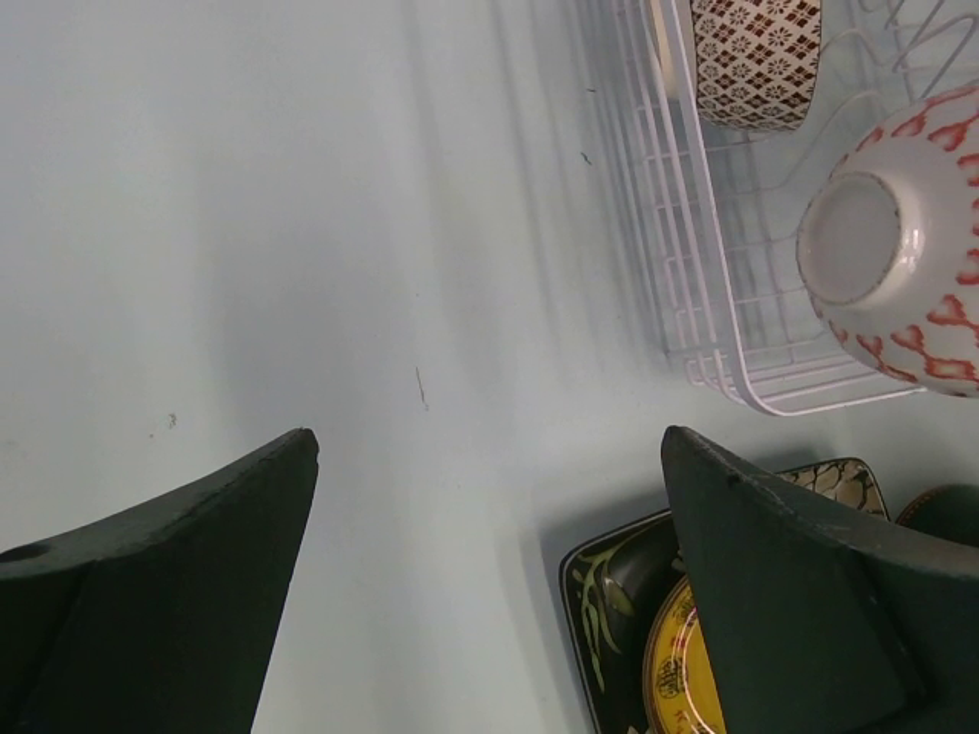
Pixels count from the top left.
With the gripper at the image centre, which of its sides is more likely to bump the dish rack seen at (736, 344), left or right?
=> Right
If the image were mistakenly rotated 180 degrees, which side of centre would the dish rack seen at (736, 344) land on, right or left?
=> Left
